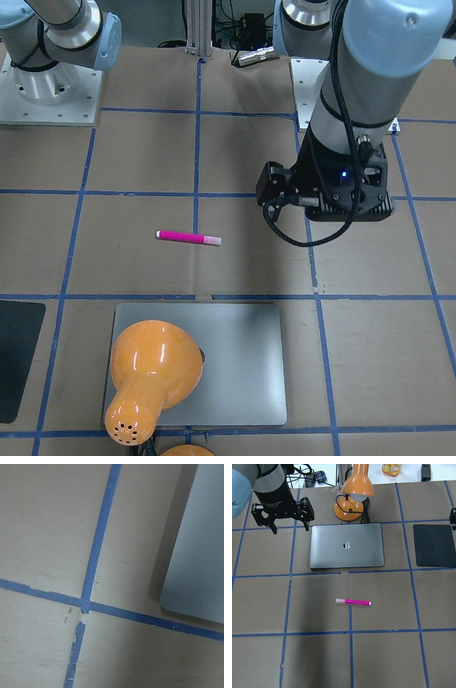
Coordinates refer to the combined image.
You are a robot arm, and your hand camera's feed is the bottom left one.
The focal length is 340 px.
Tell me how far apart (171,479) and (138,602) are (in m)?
0.138

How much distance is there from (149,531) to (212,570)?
80mm

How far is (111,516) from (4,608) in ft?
0.521

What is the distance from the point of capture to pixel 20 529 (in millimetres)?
388

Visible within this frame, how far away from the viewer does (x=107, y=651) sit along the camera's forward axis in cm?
39.5

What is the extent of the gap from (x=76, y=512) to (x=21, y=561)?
0.269ft

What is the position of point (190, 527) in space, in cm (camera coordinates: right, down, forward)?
(8.3, -5.2, 35.6)

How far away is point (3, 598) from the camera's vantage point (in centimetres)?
40.1

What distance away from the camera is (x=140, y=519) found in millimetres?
370

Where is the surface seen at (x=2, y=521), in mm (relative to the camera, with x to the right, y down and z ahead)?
(-116, -58, 389)

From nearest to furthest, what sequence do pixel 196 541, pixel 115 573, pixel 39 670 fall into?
pixel 196 541, pixel 115 573, pixel 39 670

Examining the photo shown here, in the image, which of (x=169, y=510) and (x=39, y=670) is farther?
(x=39, y=670)

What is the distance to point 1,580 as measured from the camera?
15.67 inches

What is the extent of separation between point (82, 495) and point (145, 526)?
75 millimetres

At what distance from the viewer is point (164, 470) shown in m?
0.360

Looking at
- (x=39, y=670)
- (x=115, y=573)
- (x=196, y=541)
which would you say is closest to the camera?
(x=196, y=541)

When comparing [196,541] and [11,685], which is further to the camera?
[11,685]

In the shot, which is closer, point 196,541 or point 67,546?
point 196,541

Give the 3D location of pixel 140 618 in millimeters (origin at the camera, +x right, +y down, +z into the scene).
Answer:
(32, 48, 385)

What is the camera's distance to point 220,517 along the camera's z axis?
35.0cm

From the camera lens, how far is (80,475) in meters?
0.372

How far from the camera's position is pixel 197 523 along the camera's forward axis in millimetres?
354

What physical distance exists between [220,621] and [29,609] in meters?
0.215
